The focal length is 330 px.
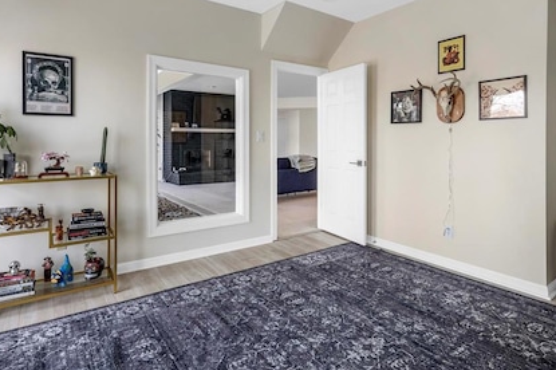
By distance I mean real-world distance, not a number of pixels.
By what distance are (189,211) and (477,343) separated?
9.93ft

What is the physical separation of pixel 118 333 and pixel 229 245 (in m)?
1.67

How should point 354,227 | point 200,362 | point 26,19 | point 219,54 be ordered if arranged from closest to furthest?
point 200,362
point 26,19
point 219,54
point 354,227

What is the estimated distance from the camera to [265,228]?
13.4 feet

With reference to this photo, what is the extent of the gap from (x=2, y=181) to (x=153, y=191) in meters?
1.18

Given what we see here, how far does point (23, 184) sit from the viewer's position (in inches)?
100

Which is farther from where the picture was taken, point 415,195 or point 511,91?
point 415,195

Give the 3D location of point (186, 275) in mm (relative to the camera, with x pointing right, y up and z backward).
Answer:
(-851, -808, -3140)

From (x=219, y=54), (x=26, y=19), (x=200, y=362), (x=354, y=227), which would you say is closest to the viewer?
(x=200, y=362)

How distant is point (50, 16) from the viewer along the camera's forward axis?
251cm

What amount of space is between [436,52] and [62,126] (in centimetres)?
354

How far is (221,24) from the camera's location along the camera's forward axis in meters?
3.39

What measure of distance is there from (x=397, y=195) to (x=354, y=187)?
49 centimetres

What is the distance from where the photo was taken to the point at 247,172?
3818 mm

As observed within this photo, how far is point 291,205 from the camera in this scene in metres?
6.46

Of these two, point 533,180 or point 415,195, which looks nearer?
point 533,180

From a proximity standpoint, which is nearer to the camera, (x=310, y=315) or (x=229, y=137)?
(x=310, y=315)

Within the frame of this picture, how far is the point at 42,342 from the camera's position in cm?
209

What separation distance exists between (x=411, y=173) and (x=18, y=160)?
3655 mm

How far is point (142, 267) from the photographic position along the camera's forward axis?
10.6 feet

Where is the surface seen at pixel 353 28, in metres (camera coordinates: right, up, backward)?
(0.94, 1.99, -4.01)

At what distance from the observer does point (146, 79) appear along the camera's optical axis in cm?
300

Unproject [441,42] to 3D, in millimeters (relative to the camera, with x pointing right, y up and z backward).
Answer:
(1595, 1416, -3166)
